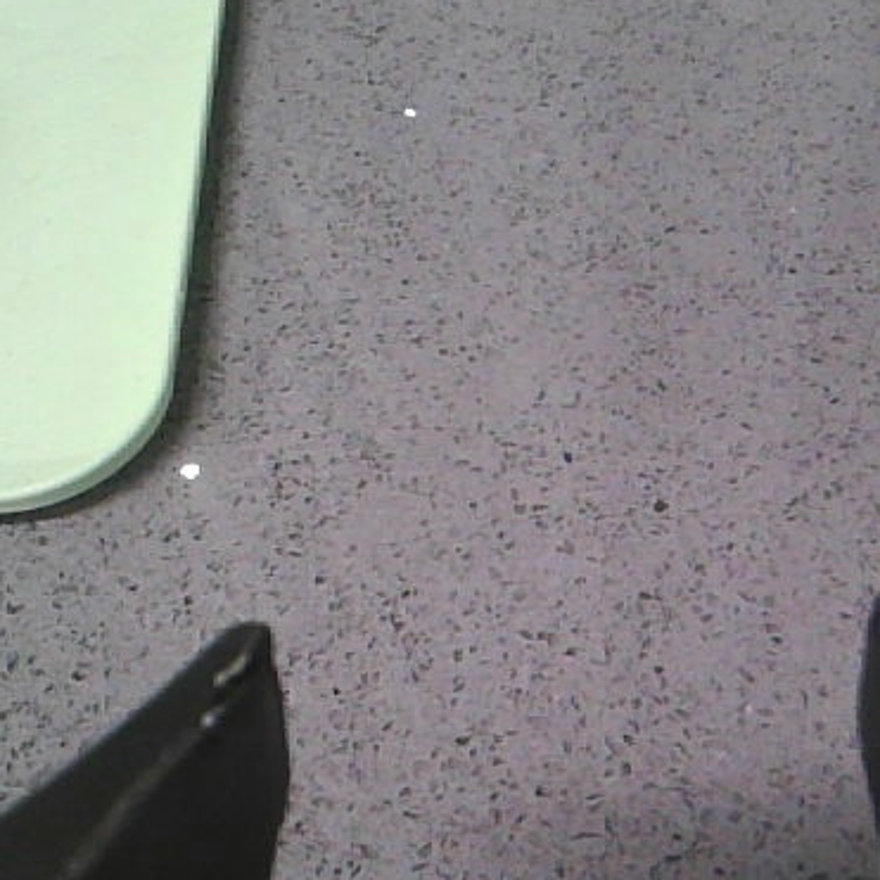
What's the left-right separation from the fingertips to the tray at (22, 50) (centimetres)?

left 18.6

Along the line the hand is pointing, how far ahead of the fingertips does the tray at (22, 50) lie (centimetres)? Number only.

31.1

